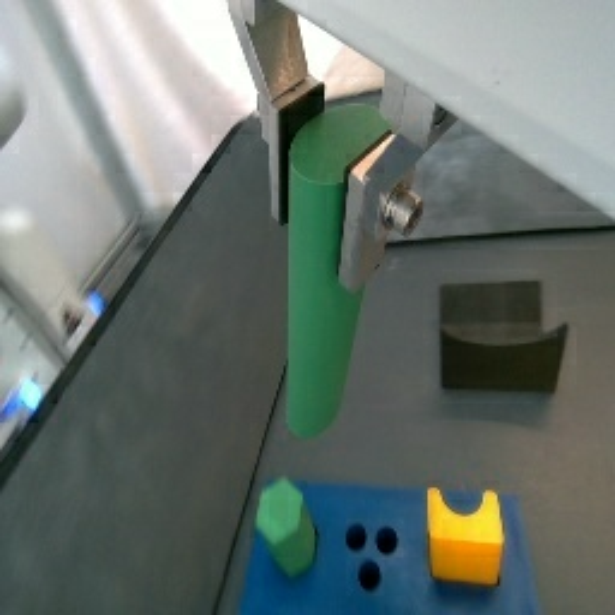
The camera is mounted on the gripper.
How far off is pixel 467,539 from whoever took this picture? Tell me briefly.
The z-distance from the camera to pixel 467,539 is 25.9 cm.

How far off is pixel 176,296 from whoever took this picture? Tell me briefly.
The z-distance from the camera to pixel 176,296 is 47.8 cm.

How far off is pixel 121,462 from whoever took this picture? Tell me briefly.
The z-distance from the camera to pixel 121,462 is 37.0 cm.

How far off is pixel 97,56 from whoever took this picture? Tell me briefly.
The z-distance from the camera to pixel 97,56 is 82.8 cm.

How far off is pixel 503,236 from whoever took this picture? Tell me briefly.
The z-distance from the camera to pixel 503,236 is 58.0 cm.

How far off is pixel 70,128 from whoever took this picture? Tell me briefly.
The z-distance from the camera to pixel 70,128 is 87.5 cm.

